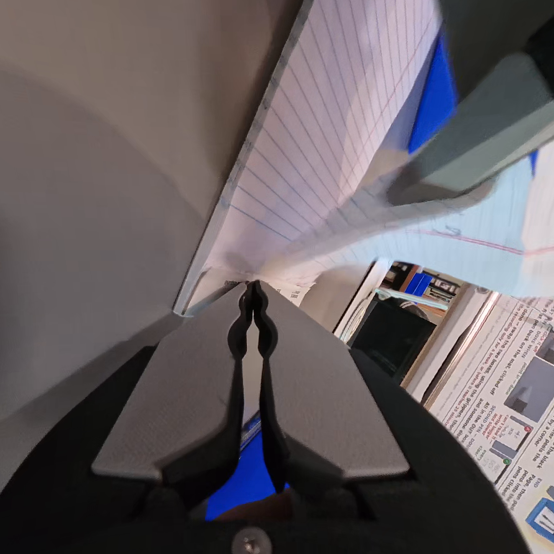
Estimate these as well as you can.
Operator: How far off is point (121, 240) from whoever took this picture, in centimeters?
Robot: I'd say 8.7cm.
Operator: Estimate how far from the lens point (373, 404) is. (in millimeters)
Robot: Estimated at 77mm.
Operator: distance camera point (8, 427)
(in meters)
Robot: The depth is 0.078m.
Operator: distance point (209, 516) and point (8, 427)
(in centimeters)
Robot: It comes to 23.8cm.
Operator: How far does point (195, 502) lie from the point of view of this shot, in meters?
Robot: That's 0.066m.
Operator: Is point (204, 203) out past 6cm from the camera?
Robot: yes
